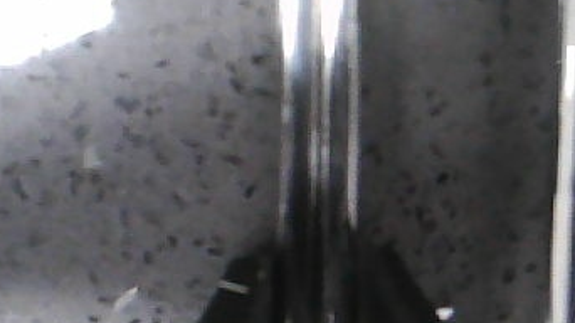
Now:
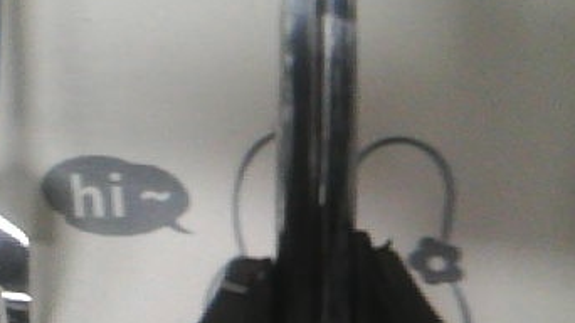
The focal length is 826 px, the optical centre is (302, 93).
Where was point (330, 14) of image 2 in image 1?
moved
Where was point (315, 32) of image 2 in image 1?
moved
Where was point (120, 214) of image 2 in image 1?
out of view
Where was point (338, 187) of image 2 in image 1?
moved
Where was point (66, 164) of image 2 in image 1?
out of view
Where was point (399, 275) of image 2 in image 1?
on the gripper
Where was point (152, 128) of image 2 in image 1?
out of view
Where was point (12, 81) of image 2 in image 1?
out of view
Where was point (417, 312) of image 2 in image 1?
on the gripper
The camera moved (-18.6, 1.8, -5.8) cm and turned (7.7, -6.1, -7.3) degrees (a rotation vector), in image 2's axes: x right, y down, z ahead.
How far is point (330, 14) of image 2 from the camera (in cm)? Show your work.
Match in image 1: it moved, so can't triangulate
Depth by eye ≈ 10.4 cm
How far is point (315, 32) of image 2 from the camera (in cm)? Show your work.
Match in image 1: it moved, so can't triangulate
Depth by eye ≈ 10.5 cm
